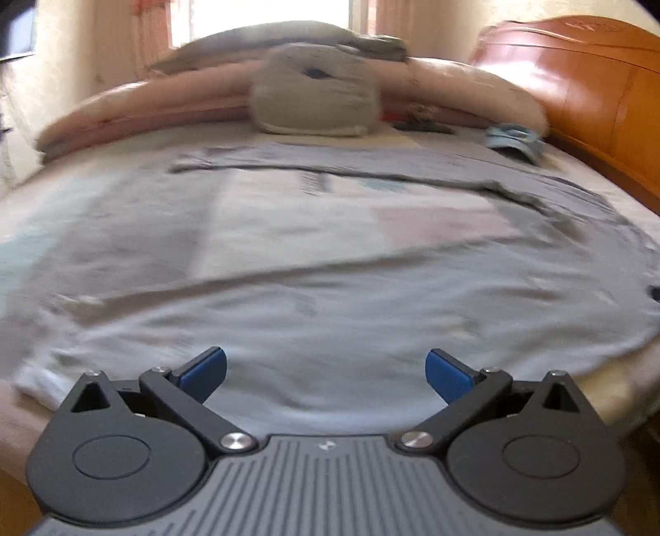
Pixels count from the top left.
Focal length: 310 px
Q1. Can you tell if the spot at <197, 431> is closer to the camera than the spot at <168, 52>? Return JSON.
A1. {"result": true}

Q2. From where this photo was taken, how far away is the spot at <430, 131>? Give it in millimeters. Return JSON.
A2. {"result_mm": 700}

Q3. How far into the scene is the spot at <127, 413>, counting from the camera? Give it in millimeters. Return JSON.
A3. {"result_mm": 62}

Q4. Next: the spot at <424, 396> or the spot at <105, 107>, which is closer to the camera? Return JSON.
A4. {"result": "spot at <424, 396>"}

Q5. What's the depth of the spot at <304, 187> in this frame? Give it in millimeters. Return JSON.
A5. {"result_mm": 371}

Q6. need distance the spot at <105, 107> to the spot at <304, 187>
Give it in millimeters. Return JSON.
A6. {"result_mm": 873}

